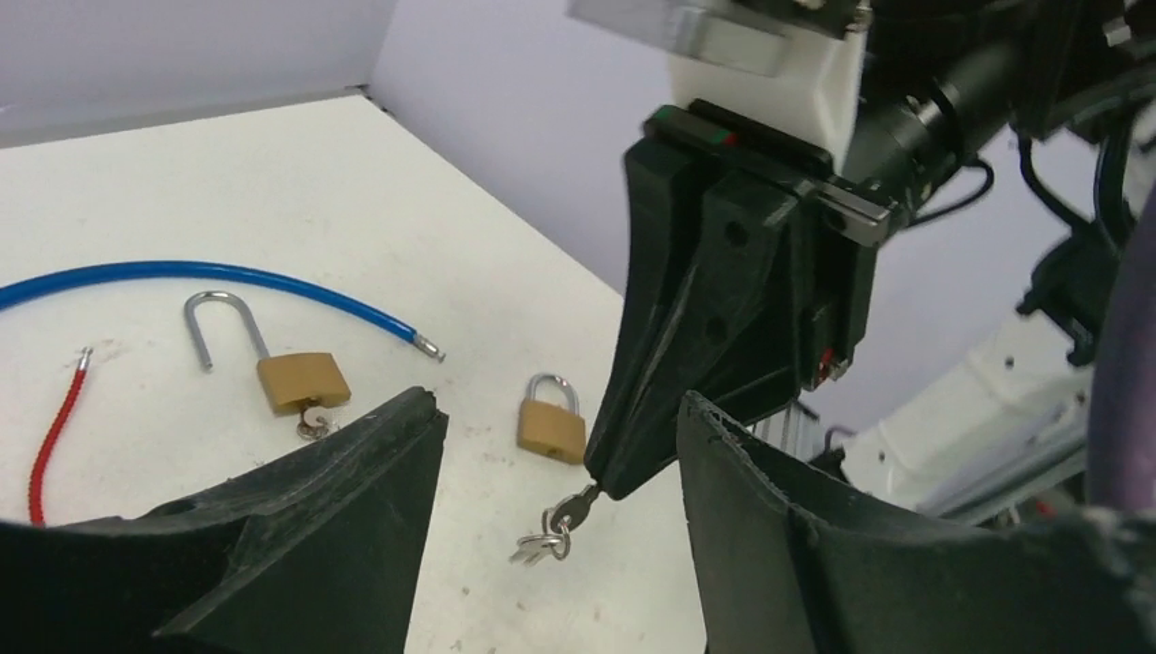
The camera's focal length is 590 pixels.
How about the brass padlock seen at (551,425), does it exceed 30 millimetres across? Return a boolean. True
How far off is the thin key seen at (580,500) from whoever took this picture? Somewhere near 223 millimetres.
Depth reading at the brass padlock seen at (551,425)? Depth: 549 millimetres.
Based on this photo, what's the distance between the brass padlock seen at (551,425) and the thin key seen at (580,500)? 328 millimetres
